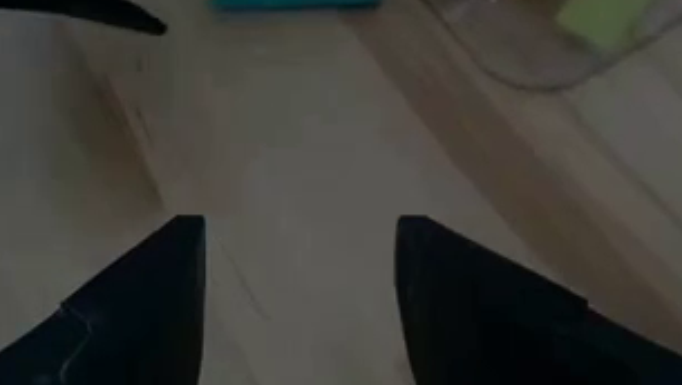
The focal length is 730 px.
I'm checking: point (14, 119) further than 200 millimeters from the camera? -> yes
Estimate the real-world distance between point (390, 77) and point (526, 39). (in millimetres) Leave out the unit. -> 58
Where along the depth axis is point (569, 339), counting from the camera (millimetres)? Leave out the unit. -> 72
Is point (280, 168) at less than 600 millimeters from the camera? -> yes
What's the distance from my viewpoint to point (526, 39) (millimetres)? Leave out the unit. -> 313
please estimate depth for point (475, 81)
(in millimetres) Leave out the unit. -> 311
